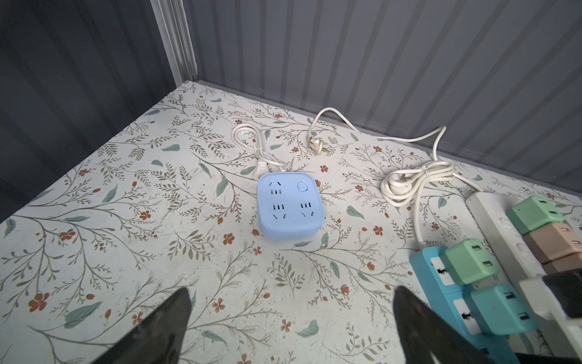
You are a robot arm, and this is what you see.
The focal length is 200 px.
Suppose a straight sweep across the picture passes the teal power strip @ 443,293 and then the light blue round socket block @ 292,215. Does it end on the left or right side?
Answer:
left
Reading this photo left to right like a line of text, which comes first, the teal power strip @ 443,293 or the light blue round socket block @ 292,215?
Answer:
the light blue round socket block
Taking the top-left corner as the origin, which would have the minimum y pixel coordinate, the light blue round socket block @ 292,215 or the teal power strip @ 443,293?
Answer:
the light blue round socket block
